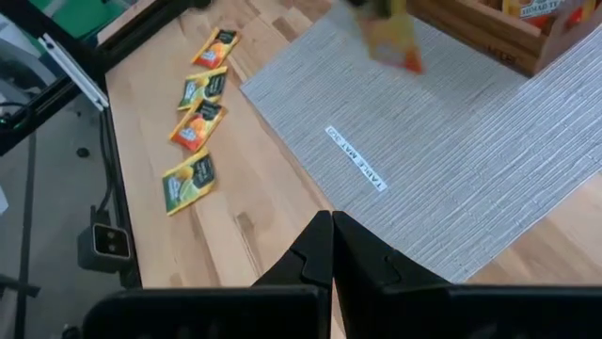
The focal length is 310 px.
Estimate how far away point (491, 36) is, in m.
0.288
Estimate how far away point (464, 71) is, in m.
0.312
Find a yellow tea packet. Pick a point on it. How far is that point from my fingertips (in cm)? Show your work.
Where the fingertips would meet: pixel (336, 222), depth ≈ 10.9 cm
Yellow tea packet: pixel (191, 133), depth ≈ 42.8 cm
Ahead = object depth - fingertip depth = 42.8 - 10.9 = 31.9 cm
Right of the fingertips ≈ -17.2 cm
Down from the fingertips ≈ -7.0 cm
Straight-line distance = √(ahead² + right² + down²) = √(31.9² + (-17.2)² + (-7.0)²) = 36.9 cm
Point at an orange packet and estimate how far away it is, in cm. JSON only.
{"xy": [212, 55], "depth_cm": 49.5}
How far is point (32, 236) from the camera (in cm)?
197.1
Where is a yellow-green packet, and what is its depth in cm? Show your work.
Position in the image: (189, 180)
Opposite edges: (164, 197), (213, 165)
Apparent size = √((213 - 164)² + (197 - 165)²) = 59 px
Actual size ≈ 7.9 cm
Distance from the camera = focal length × actual size / apparent size = 310 × 7.9 / 59 = 41.5 cm
